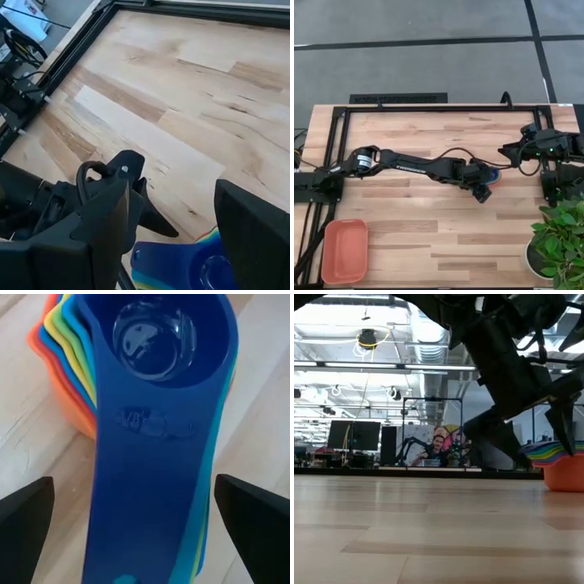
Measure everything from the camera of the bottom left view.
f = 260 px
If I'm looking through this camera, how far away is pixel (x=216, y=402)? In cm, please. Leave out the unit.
9
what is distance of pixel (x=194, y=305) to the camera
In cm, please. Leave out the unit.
10
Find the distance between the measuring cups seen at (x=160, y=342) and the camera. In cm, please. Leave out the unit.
10
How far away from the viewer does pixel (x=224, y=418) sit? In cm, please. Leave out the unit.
18
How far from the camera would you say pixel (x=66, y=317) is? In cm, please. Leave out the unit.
9
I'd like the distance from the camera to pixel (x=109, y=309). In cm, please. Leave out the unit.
9
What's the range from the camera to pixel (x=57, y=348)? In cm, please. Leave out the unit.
10
